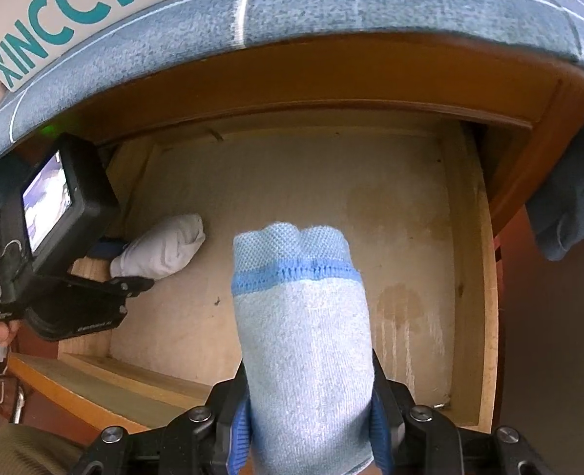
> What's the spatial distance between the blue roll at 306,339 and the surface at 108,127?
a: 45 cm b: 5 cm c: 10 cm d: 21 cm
d
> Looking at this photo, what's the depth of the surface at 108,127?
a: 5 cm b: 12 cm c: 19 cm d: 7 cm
c
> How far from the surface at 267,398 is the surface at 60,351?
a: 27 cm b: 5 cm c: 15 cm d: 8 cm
a
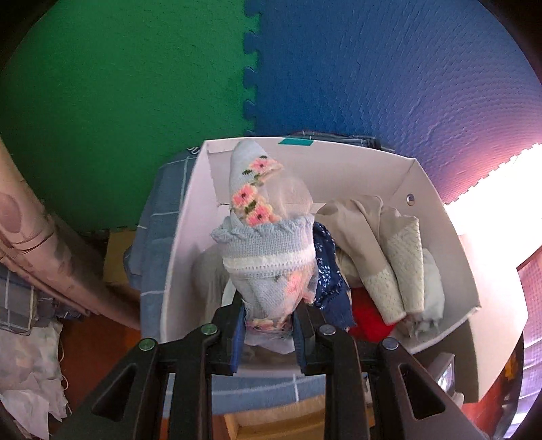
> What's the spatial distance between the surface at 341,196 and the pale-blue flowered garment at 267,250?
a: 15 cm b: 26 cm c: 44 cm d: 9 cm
b
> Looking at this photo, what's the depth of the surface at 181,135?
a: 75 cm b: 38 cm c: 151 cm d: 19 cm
b
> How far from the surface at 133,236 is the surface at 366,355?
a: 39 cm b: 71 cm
b
